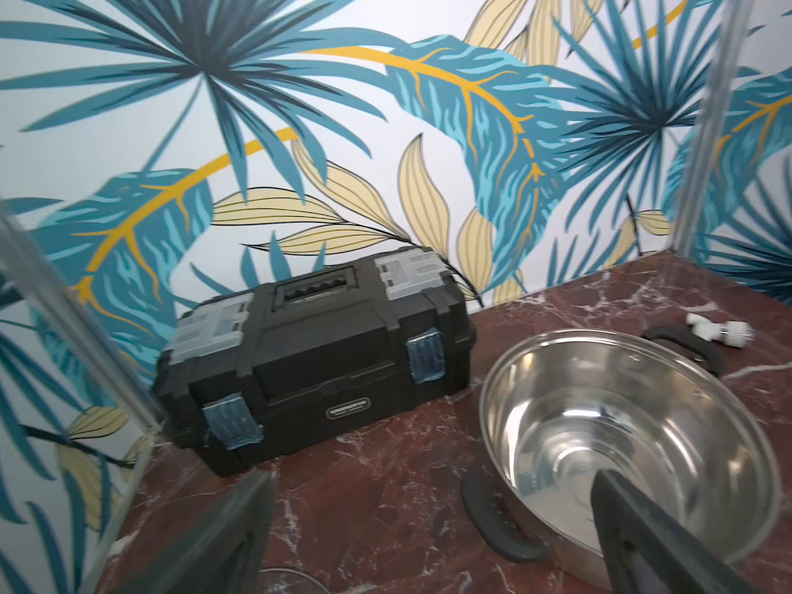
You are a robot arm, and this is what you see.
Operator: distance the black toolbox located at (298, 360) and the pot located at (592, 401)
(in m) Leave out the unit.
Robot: 0.393
